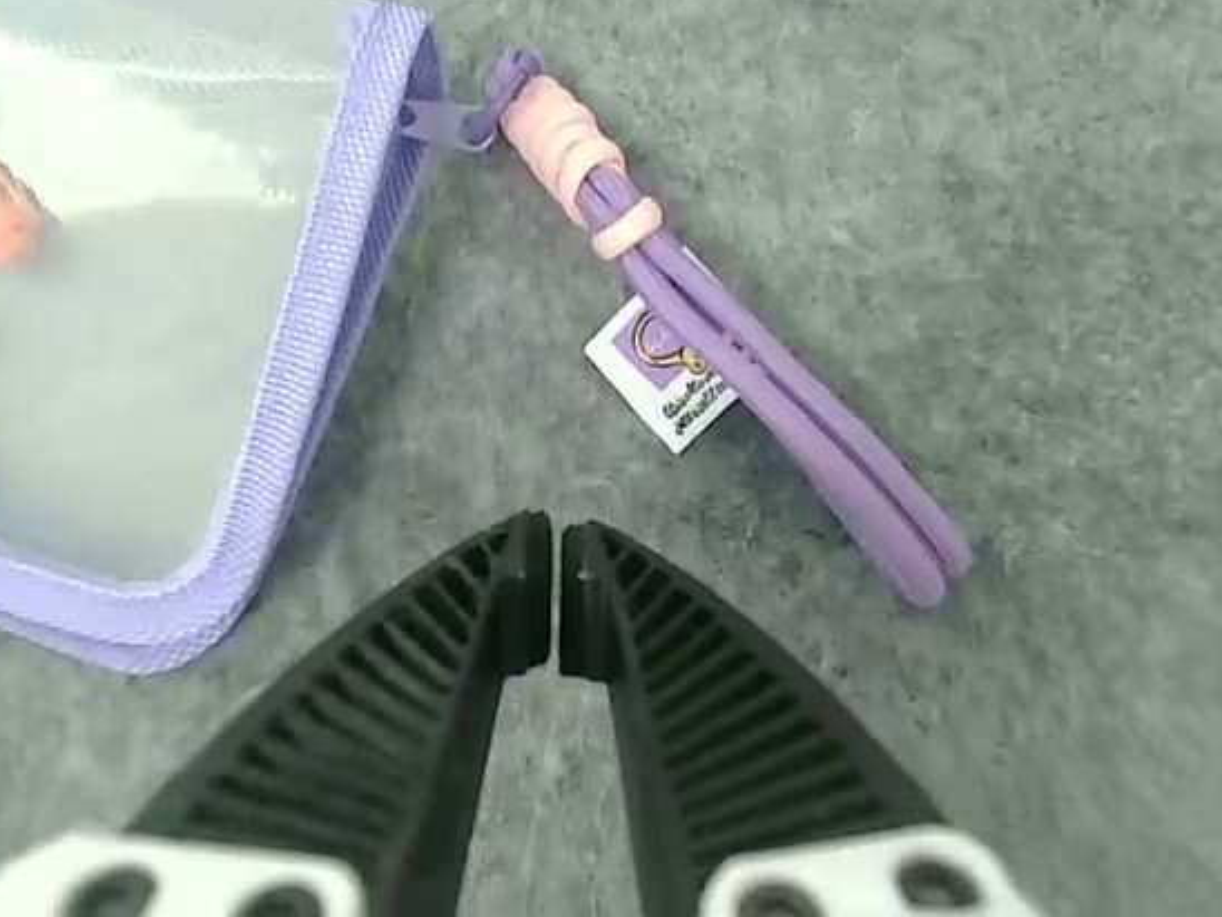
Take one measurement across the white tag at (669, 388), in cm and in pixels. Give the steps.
Real size ≈ 2.9 cm
Edge pixels: (606, 324), (708, 427)
Apparent size = √((708 - 606)² + (427 - 324)²) = 145 px
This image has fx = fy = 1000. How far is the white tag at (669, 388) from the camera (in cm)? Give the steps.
Depth = focal length × real size / apparent size = 1000 × 2.9 / 145 = 20.0 cm
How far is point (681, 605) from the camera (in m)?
0.12
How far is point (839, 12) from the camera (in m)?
0.22
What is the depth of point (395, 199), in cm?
19.3
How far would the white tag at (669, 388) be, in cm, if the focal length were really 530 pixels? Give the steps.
Depth = focal length × real size / apparent size = 530 × 2.9 / 145 = 10.6 cm
